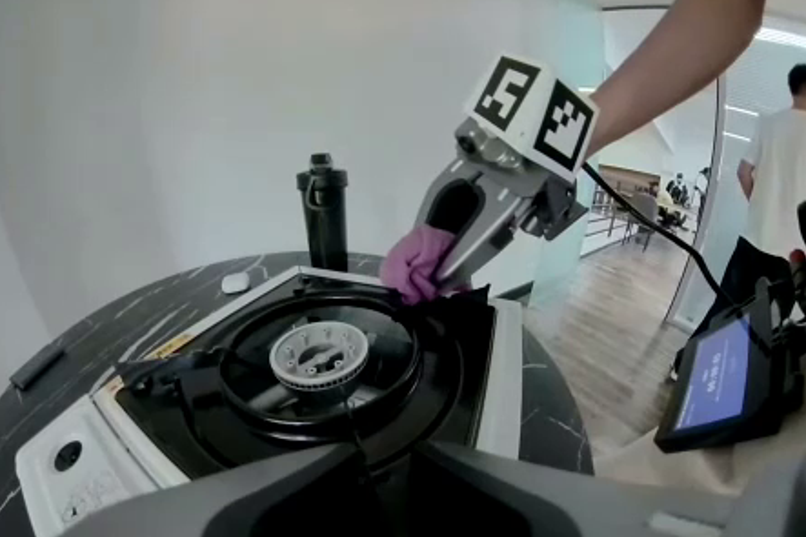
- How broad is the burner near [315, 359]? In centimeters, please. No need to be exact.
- 7 centimeters, roughly.
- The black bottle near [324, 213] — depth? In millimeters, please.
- The depth is 452 millimeters.
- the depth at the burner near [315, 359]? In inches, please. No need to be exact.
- About 7 inches.
